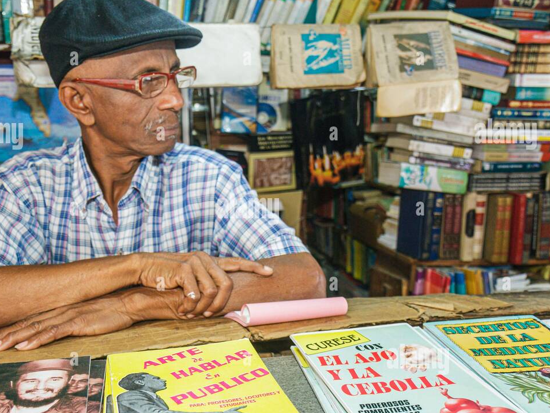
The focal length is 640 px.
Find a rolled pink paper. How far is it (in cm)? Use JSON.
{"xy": [289, 311], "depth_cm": 65.2}
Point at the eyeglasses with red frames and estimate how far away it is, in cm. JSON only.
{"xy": [147, 82], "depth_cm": 82.1}
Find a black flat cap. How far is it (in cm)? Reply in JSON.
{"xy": [105, 29], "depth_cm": 78.0}
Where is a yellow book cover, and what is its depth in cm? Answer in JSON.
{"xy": [203, 407], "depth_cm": 48.1}
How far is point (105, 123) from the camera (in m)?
0.850
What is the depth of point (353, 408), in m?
0.481
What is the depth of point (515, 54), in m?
1.426
